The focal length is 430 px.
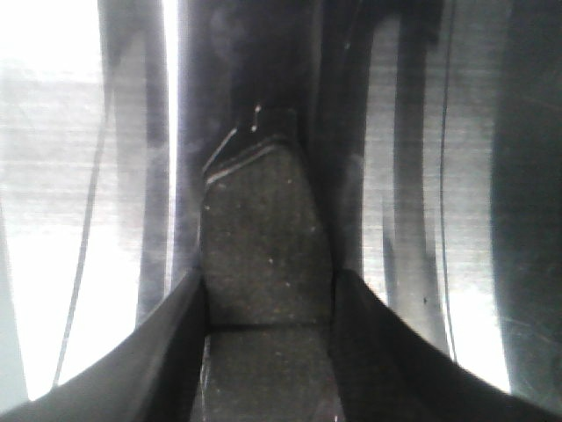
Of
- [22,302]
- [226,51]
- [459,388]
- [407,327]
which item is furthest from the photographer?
[22,302]

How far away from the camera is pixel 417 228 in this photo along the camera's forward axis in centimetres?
12.6

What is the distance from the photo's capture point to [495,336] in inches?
5.39

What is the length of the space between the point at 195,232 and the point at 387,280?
59 mm

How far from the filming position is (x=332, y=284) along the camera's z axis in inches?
4.61

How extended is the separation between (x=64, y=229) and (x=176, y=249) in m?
0.03

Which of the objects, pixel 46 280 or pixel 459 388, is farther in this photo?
pixel 46 280

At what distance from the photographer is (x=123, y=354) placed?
0.07 metres

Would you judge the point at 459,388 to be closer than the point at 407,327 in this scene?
Yes

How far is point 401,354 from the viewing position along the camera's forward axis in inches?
2.95

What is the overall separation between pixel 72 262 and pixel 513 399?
0.11 m

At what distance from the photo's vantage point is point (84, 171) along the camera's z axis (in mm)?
119

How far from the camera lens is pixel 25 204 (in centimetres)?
12.2

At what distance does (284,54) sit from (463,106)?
50mm

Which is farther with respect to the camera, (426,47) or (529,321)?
(529,321)

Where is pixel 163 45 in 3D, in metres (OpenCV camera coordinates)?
(-0.027, -0.037, 0.110)

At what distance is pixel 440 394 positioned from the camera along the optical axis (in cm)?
6.2

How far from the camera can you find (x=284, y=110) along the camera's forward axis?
0.11 meters

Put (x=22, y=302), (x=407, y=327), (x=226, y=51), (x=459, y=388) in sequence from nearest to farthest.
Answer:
(x=459, y=388), (x=407, y=327), (x=226, y=51), (x=22, y=302)

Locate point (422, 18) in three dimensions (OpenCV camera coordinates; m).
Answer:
(0.038, -0.044, 0.108)

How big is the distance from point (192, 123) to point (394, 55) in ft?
0.18

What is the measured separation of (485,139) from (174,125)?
84mm

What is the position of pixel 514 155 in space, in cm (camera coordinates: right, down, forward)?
(6.7, -1.0, 12.0)
